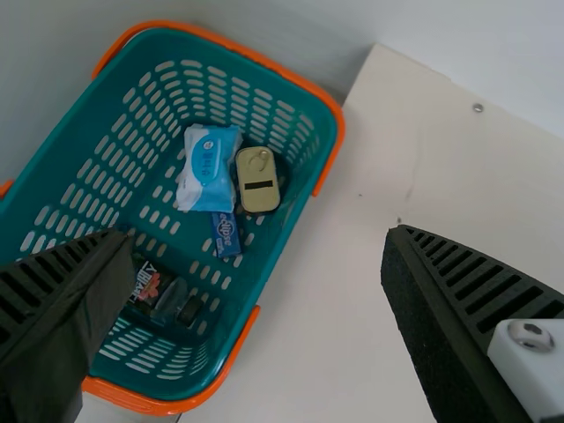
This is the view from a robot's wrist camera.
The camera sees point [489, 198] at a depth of 45 cm.
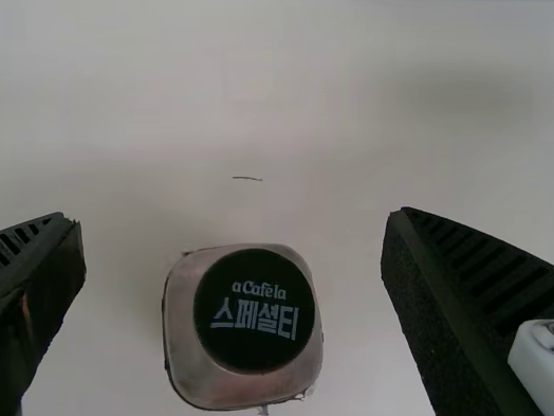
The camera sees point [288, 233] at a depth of 31 cm.
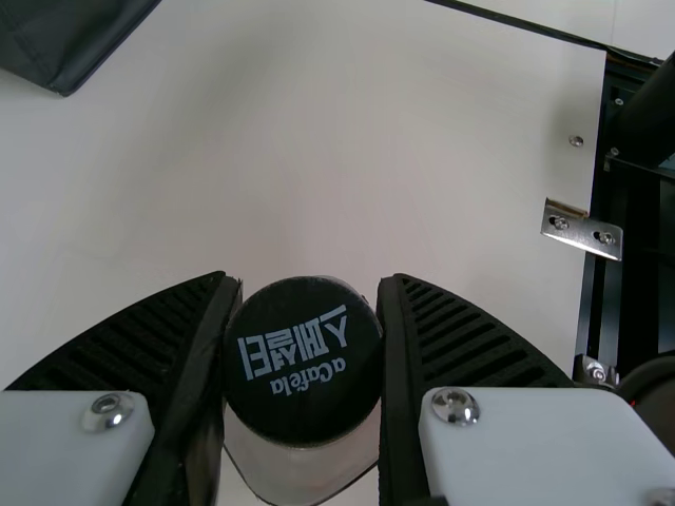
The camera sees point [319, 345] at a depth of 10 cm.
